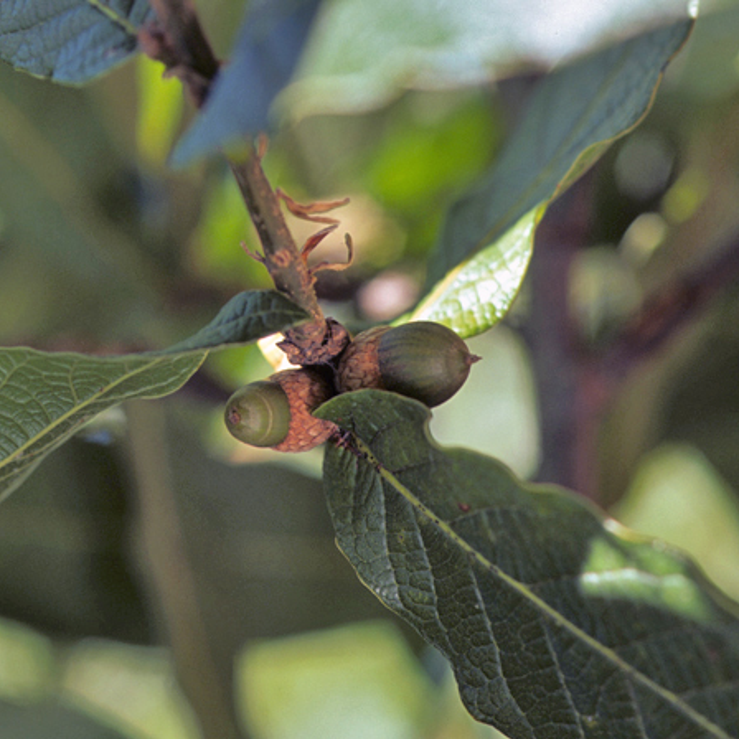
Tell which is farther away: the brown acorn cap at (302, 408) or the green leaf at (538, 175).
The green leaf
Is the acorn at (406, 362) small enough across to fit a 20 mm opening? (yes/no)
Yes
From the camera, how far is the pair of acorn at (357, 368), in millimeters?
157 mm
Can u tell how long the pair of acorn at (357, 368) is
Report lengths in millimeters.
28 mm
